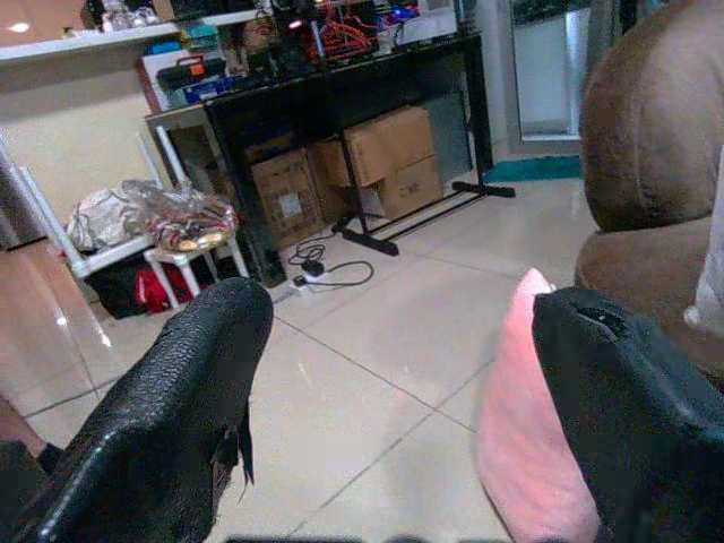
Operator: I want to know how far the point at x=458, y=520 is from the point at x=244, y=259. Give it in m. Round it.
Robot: roughly 1.2 m
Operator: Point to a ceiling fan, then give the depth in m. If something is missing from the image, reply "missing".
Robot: missing
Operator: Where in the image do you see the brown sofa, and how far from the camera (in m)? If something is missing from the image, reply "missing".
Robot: x=651, y=192, 0.7 m
